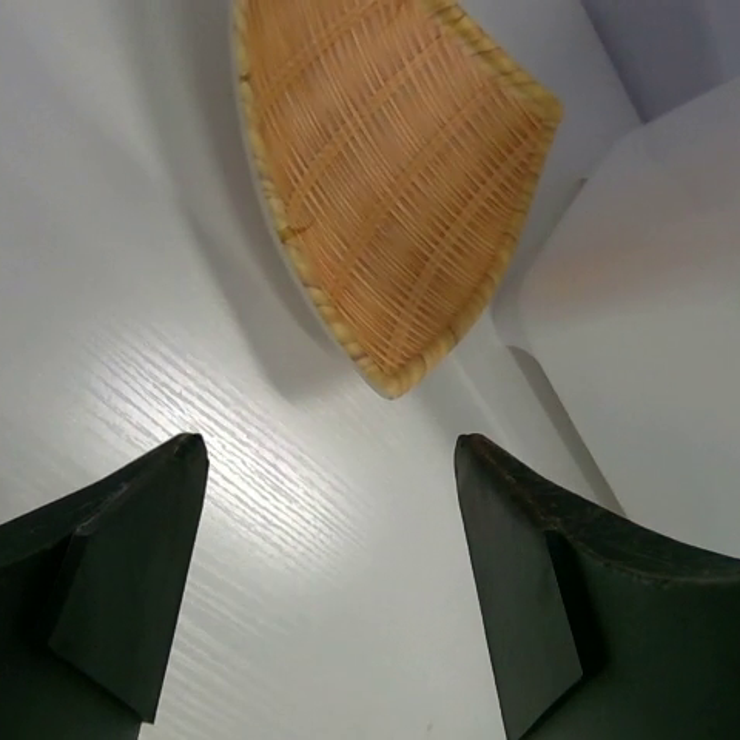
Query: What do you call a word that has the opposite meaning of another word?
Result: A word with the opposite meaning of another is called an antonym.
Query: Would moving the gripper 8 centimeters in its pointing direction leave it still before the fan plate located at 386,185? Yes or no?
Result: Yes.
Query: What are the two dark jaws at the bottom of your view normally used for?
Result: They are normally used for gripping and holding objects.
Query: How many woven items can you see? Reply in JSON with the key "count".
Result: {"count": 1}
Query: The fan plate located at 386,185, left of the hand or right of it? Tell me briefly.
Result: My answer: right.
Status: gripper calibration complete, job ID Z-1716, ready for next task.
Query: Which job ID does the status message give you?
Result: The job ID is Z-1716.
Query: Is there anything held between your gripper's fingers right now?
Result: No, nothing is held between my gripper's fingers.
